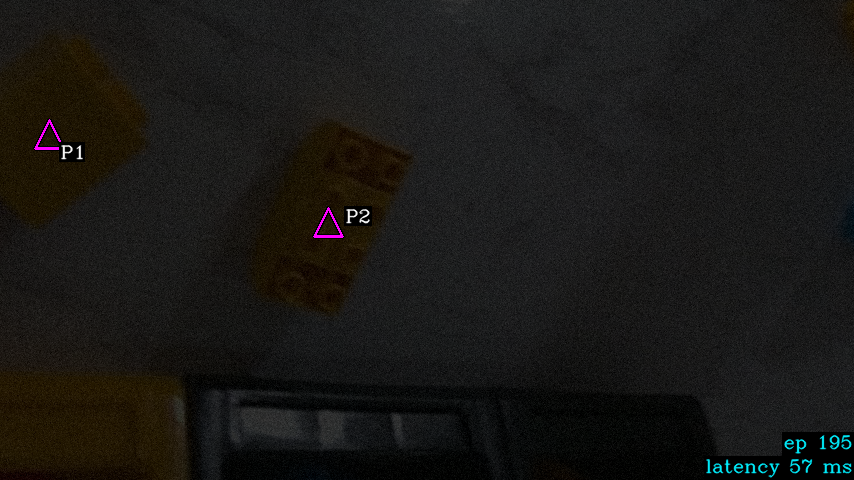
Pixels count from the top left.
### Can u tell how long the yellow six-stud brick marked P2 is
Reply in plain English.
End to end, the yellow six-stud brick marked P2 spans about 6.1 centimetres.

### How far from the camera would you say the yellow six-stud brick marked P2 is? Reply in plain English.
Seen from the camera, the yellow six-stud brick marked P2 lies at a depth of 30.2 centimetres.

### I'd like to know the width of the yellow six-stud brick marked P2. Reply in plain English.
The width across the yellow six-stud brick marked P2 works out to 3.5 centimetres.

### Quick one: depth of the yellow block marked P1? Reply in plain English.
The distance from the camera to the yellow block marked P1 is 23.6 centimetres.

